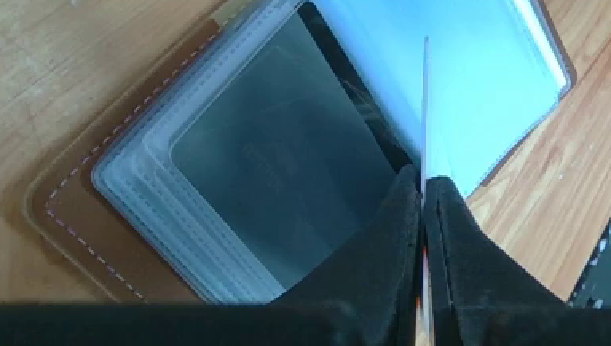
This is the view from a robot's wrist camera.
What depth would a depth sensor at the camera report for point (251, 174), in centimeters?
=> 16.1
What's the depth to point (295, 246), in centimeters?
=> 17.1
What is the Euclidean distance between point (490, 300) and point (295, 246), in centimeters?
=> 9.5
